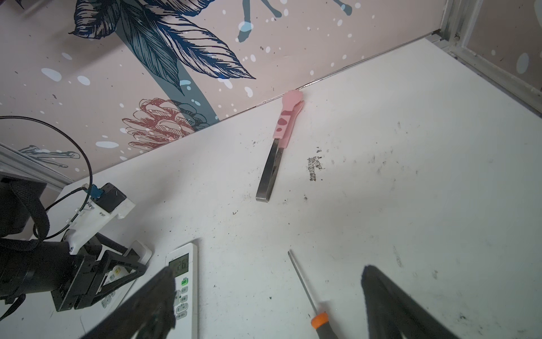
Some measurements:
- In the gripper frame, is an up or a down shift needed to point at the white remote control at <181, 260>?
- down
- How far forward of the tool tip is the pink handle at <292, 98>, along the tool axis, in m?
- 0.351 m
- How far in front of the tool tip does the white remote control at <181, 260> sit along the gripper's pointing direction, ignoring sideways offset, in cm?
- 14.5 cm
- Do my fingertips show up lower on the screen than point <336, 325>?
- no
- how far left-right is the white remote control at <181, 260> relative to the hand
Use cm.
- left by 13.7 cm
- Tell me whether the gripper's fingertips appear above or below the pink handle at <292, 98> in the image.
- below
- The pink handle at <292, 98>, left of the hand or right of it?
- right
